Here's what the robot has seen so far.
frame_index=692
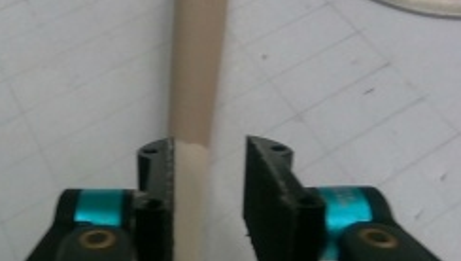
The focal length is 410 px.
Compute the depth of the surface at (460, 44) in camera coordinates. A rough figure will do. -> Maybe 0.19 m.
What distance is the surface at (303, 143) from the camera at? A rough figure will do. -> Maybe 0.16 m.
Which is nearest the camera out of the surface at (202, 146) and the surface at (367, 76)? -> I'd say the surface at (202, 146).
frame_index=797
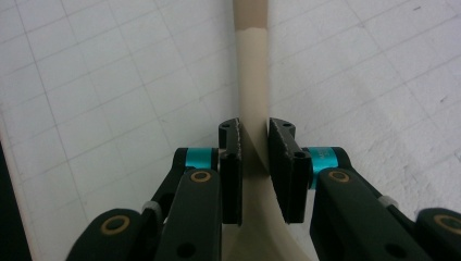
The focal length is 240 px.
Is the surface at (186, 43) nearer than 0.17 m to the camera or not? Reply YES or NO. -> YES
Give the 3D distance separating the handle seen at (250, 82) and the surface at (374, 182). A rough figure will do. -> Around 0.07 m.
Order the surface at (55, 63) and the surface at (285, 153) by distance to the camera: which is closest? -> Going with the surface at (285, 153).
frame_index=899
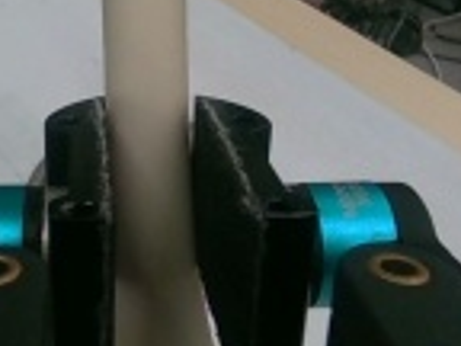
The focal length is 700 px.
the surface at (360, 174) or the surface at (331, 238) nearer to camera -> The surface at (331, 238), it seems.
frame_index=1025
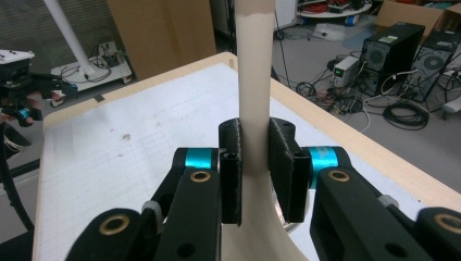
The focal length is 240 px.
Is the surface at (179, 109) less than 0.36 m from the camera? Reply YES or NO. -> NO
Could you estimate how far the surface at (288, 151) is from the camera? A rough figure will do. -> It's 0.08 m away.
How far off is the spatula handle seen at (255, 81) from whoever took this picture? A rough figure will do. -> I'd estimate 0.09 m.
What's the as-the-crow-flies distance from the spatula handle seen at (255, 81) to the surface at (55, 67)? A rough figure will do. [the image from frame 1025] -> About 2.90 m.
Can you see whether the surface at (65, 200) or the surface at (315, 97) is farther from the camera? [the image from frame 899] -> The surface at (315, 97) is the farther one.
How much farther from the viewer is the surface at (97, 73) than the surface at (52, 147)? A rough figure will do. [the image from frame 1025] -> The surface at (97, 73) is 1.54 m farther back.
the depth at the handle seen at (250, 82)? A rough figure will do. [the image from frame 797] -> Depth: 0.11 m.
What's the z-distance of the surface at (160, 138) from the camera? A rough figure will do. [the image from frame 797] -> 0.11 m, roughly.
